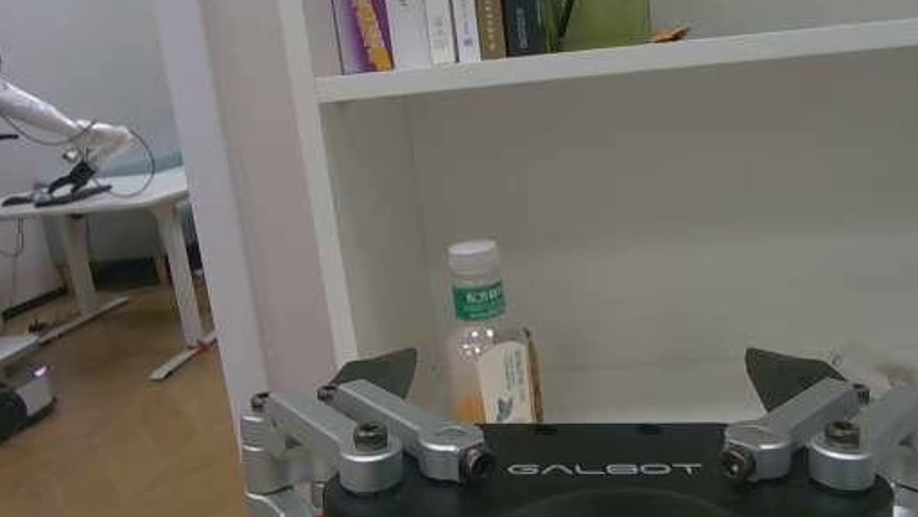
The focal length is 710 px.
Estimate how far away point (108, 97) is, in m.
4.528
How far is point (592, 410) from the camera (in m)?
0.703
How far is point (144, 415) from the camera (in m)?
2.571
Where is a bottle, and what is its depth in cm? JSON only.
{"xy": [474, 261], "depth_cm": 55.2}
